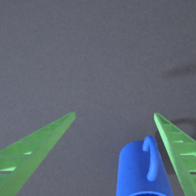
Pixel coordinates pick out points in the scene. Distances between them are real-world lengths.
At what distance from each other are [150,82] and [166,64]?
3.5cm

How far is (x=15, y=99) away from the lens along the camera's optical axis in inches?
9.61

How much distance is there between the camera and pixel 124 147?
227 millimetres

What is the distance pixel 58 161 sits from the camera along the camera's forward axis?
0.881 feet

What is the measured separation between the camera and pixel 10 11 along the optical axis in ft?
0.663

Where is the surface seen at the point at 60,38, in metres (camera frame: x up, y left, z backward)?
(0.083, 0.048, -0.197)

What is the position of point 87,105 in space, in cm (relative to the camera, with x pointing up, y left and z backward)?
(-1.1, 1.3, -22.0)

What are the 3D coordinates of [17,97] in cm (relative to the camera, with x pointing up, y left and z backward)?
(0.2, 12.0, -24.2)

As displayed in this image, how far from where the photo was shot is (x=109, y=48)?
0.607 ft

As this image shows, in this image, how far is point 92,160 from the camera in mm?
253

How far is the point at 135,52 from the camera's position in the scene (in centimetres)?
17.8

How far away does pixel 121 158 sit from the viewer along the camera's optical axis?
213 mm

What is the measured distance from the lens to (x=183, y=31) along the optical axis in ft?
0.503
